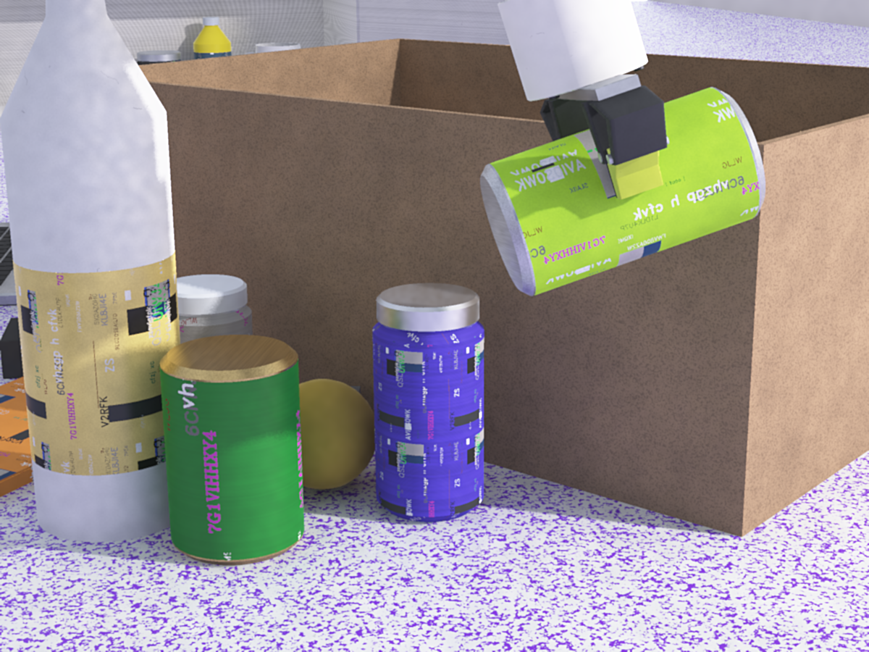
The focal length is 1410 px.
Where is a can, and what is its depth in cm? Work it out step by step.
Pixel: (233, 448)
Edges: (227, 334), (241, 564)
Span in the image = sqrt((241 - 227)^2 + (564 - 334)^2) = 230 px
Physical span: about 12.6 cm
Distance = focal length * physical span / span in the image = 1410 * 12.6 / 230 = 77.2 cm
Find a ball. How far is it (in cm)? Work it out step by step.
Pixel: (334, 433)
Edges: (335, 381), (339, 486)
Span in the image = sqrt((339 - 335)^2 + (486 - 381)^2) = 105 px
Physical span: about 6.2 cm
Distance = focal length * physical span / span in the image = 1410 * 6.2 / 105 = 83.3 cm
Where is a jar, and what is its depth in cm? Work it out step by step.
Pixel: (429, 401)
Edges: (427, 283), (427, 521)
Span in the image = 521 - 283 = 238 px
Physical span: about 13.6 cm
Distance = focal length * physical span / span in the image = 1410 * 13.6 / 238 = 80.6 cm
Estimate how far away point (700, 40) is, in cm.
391.3
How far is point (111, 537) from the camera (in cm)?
78.9
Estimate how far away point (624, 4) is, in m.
0.641
